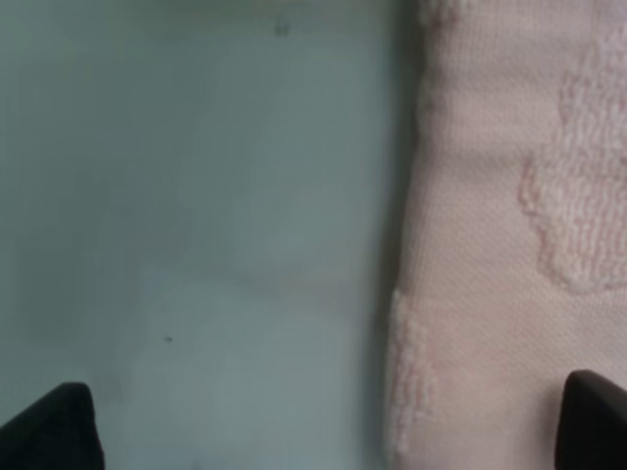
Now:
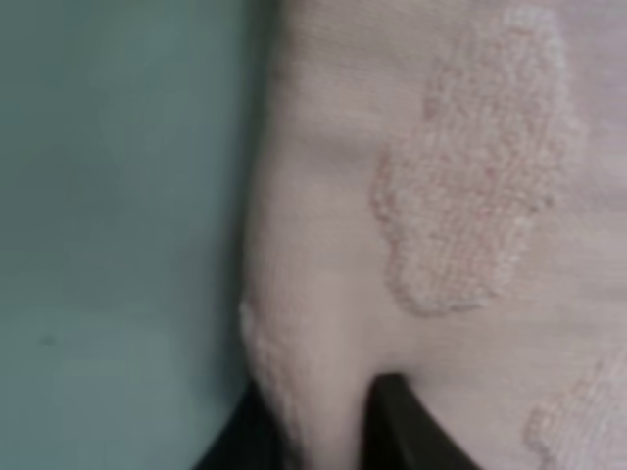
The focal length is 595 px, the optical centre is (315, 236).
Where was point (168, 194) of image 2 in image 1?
[335, 193]
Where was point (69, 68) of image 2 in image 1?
[259, 89]
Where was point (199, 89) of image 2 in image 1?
[367, 101]
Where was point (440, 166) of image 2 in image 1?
[578, 157]
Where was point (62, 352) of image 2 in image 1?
[238, 337]
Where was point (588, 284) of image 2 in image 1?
out of view
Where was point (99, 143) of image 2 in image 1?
[280, 152]
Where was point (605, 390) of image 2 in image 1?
out of view
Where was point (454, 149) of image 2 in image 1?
[590, 140]
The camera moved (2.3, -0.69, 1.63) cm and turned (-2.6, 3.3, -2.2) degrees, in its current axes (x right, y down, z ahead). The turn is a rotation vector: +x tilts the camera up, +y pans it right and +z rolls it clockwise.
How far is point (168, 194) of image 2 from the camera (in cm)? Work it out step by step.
In image 1: (335, 193)
Lens distortion: small
With the camera's turn undone = (335, 193) rotated by (2.6, -3.3, 2.2) degrees = (303, 166)
Disparity in x = 303 − 168 = 135 px
Pixels from centre = 303 − 315 = -12 px
Depth = (focal length × move right − pixels from centre × move ahead) ÷ disparity = (595 × 2.3 − (-12) × 1.63) ÷ 135 = (1368.5 − (-19.56)) ÷ 135 = 1388.06 ÷ 135 = 10.3 cm
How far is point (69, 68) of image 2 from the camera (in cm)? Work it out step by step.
In image 1: (259, 89)
Lens distortion: small
With the camera's turn undone = (259, 89) rotated by (2.6, -3.3, 2.2) degrees = (230, 56)
Disparity in x = 230 − 69 = 161 px
Pixels from centre = 230 − 315 = -85 px
Depth = (focal length × move right − pixels from centre × move ahead) ÷ disparity = (595 × 2.3 − (-85) × 1.63) ÷ 161 = (1368.5 − (-138.55)) ÷ 161 = 1507.05 ÷ 161 = 9.4 cm
